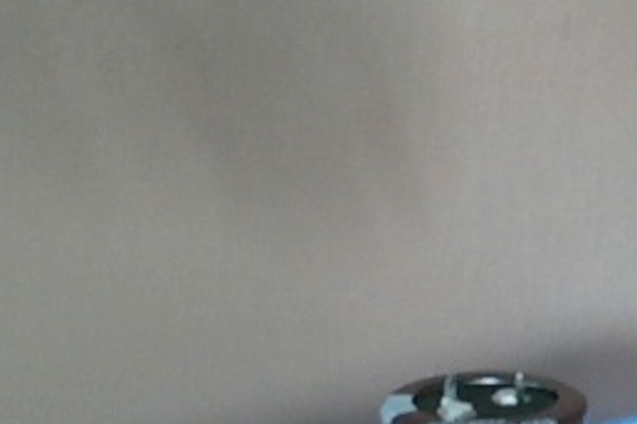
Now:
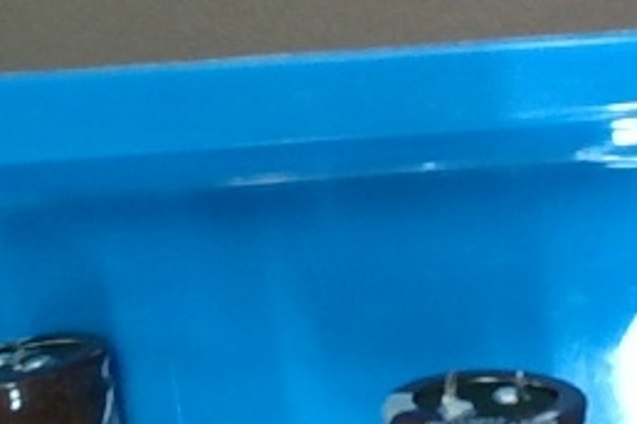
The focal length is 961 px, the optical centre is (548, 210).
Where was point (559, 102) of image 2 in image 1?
out of view
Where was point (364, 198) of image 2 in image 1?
out of view
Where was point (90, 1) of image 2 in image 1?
out of view
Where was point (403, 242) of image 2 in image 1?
out of view
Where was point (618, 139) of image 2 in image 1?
out of view
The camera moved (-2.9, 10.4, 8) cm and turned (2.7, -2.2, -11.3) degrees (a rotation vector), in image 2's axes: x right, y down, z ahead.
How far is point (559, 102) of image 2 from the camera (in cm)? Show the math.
Match in image 1: out of view, so can't triangulate
Depth by eye ≈ 15.5 cm
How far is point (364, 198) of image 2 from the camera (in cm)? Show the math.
Match in image 1: out of view, so can't triangulate
Depth by eye ≈ 18.8 cm
